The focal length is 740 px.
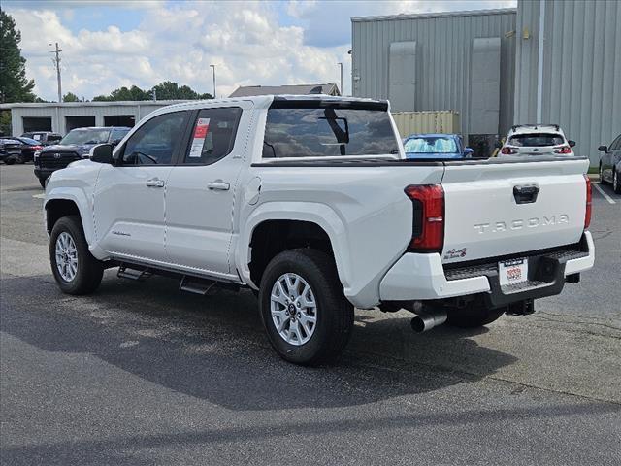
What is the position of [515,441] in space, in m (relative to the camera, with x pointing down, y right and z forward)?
(1.13, 1.12, 4.05)

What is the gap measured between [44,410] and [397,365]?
2.43 metres

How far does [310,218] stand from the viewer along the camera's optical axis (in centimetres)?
518

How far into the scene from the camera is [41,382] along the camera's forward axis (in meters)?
5.23

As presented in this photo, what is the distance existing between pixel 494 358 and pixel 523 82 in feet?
81.3

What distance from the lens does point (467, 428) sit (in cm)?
423

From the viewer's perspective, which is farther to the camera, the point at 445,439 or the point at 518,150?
the point at 518,150

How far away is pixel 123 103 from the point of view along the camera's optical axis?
59.6 metres

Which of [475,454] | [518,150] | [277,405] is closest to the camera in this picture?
[475,454]

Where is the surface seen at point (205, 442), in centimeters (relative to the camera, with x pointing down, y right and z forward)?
(116, -59, 415)

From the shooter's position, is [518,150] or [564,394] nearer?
[564,394]

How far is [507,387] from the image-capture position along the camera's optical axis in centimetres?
493

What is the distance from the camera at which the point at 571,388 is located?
487cm

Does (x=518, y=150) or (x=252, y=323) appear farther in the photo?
(x=518, y=150)

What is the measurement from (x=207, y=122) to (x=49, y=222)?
3.10 m

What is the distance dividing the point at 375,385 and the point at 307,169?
1567mm

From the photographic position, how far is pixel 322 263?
5.24 meters

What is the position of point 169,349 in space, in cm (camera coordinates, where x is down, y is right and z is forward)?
(94, -113, 596)

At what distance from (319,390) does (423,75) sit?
31.2 metres

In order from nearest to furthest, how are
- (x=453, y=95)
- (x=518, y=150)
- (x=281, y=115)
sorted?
(x=281, y=115) < (x=518, y=150) < (x=453, y=95)

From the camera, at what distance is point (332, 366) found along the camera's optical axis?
5.41m

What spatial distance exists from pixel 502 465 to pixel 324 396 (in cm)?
137

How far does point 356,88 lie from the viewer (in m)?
35.8
